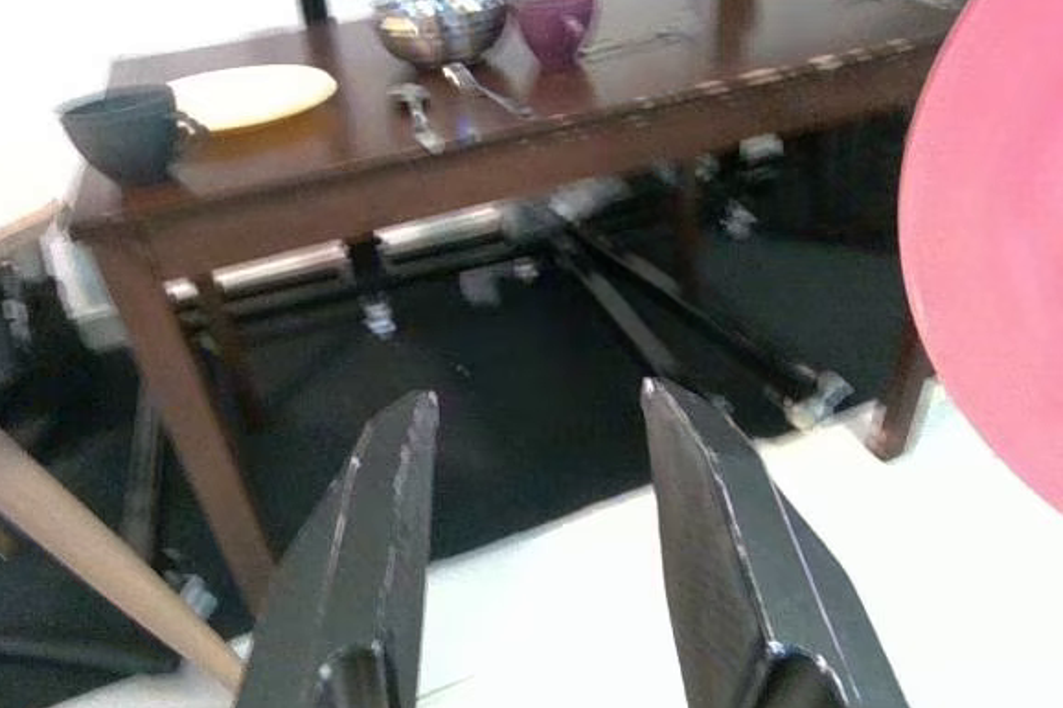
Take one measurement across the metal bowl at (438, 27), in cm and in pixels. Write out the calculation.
Real span ≈ 14.0 cm
Opposite edges: (376, 27), (502, 27)
Apparent span = 502 − 376 = 126 px
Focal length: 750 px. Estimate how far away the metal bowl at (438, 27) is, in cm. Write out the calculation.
Depth = focal length × real span / apparent span = 750 × 14.0 / 126 = 83.3 cm
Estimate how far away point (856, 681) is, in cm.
6.3
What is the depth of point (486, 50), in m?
0.844
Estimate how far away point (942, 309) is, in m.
0.242
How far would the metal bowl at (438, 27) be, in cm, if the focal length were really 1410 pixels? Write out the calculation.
Depth = focal length × real span / apparent span = 1410 × 14.0 / 126 = 156.7 cm
